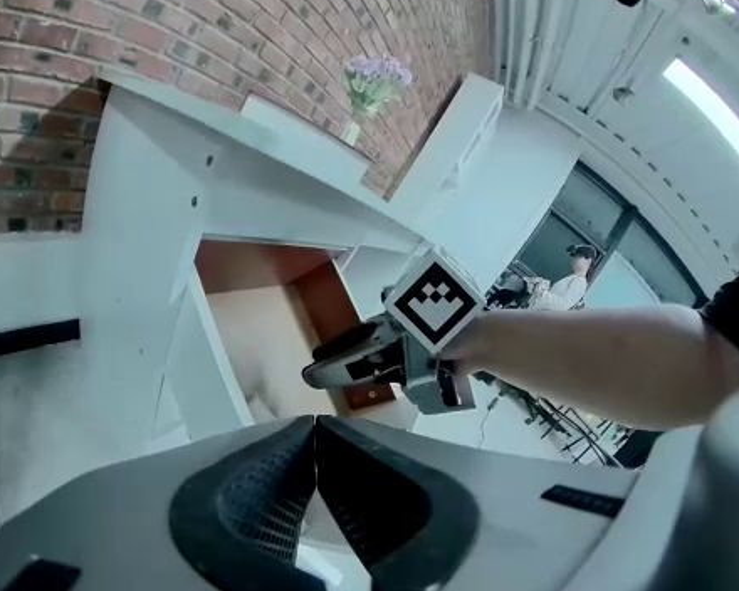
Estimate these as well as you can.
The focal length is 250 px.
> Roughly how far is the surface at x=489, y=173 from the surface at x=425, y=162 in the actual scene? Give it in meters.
1.47
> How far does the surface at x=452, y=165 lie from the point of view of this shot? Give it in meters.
1.74
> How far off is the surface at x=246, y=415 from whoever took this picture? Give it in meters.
0.19
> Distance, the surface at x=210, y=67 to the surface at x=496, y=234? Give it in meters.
3.05
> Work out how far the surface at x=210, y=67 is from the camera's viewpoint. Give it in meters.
0.45
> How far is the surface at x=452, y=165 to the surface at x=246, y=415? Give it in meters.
2.01
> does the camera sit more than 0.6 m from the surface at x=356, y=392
No
